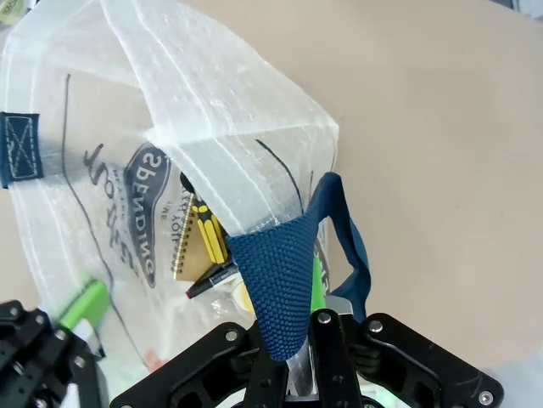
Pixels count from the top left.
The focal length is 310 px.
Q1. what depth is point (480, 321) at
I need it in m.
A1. 0.404 m

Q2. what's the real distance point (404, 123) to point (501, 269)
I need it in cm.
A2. 27.8 cm

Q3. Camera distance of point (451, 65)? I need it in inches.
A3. 12.8 in

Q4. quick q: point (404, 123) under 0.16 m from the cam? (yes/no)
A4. no

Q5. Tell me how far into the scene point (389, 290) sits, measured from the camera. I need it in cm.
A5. 39.6 cm

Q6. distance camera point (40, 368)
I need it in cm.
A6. 9.5 cm

